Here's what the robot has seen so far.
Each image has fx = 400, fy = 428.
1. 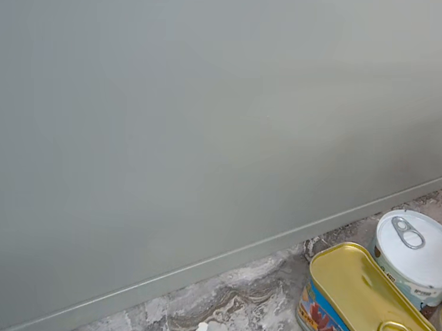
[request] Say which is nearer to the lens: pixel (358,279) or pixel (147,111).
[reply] pixel (147,111)
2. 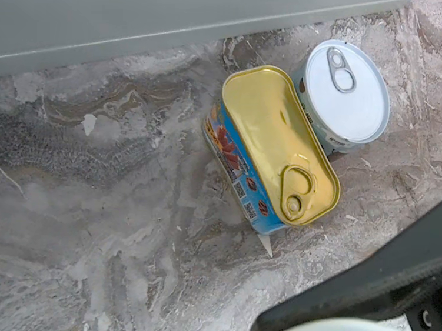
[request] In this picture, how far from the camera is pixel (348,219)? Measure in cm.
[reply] ~32.3 cm
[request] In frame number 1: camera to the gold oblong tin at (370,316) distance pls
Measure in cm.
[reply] ~24.1 cm
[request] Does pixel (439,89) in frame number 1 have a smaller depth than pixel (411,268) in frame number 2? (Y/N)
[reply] N
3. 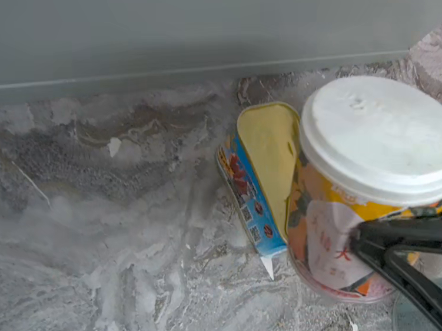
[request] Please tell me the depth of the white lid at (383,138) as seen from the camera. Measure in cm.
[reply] ~13.4 cm
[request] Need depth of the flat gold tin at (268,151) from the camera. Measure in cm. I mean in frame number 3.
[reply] ~28.5 cm
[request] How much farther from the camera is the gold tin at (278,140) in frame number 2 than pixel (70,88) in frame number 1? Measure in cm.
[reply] 7.8 cm
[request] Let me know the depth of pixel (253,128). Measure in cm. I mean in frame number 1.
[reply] ~24.1 cm
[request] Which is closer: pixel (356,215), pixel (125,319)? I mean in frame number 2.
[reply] pixel (125,319)
